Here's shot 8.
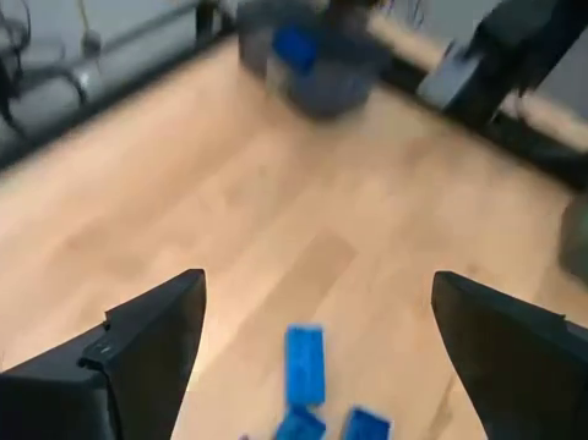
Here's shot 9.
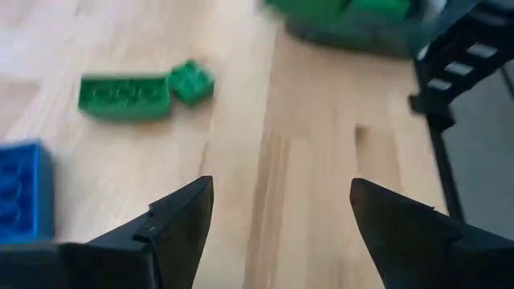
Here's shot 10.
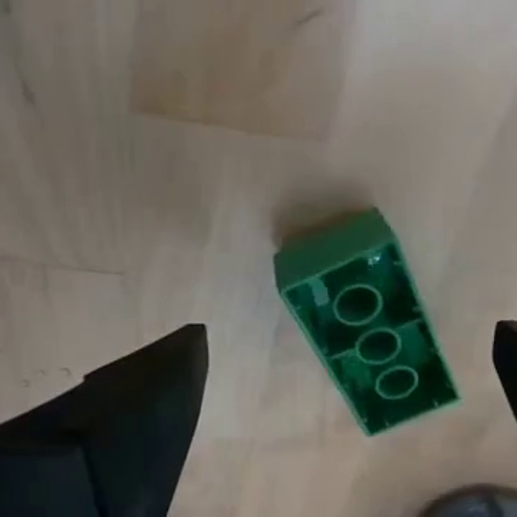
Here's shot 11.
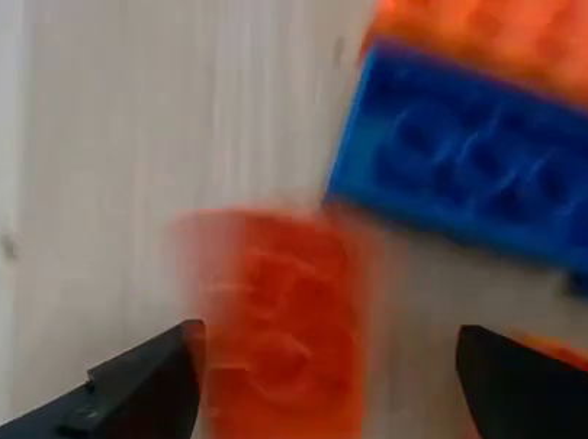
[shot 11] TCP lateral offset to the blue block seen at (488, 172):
32 millimetres to the right
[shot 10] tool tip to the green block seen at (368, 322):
15 millimetres
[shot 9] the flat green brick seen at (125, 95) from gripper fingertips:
158 millimetres
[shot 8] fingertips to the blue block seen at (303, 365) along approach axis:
188 millimetres
